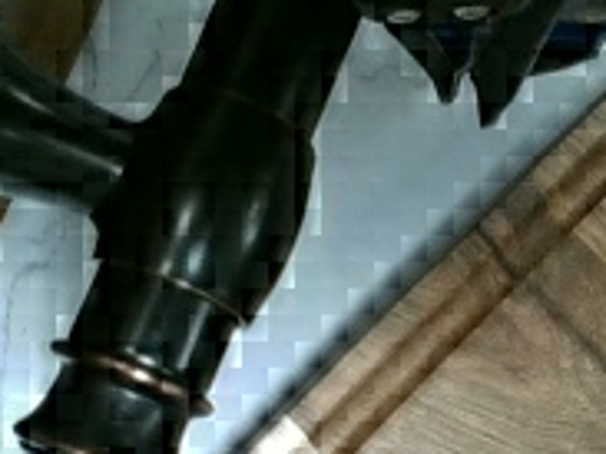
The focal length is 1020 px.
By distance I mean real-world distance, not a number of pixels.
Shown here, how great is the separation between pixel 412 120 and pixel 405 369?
0.181ft

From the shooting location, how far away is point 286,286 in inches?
8.50

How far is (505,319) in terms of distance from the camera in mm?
217

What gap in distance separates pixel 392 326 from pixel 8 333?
8.0cm

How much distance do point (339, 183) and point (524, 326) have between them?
50mm

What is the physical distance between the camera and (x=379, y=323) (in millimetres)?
215

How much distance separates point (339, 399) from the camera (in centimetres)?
20.9

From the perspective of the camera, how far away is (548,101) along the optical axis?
0.23 metres

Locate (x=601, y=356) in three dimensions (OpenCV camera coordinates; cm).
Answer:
(6.3, 2.7, 21.7)

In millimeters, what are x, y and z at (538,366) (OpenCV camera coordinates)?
(49, 29, 215)

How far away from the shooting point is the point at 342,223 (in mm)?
220

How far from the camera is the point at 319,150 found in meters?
0.22

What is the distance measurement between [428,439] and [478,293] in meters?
0.03

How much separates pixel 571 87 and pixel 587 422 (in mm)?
75

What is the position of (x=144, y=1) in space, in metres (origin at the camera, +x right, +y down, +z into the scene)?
(-0.035, -0.049, 0.226)

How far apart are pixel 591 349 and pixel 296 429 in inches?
2.55

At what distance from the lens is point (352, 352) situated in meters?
0.21

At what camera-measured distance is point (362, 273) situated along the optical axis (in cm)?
21.8
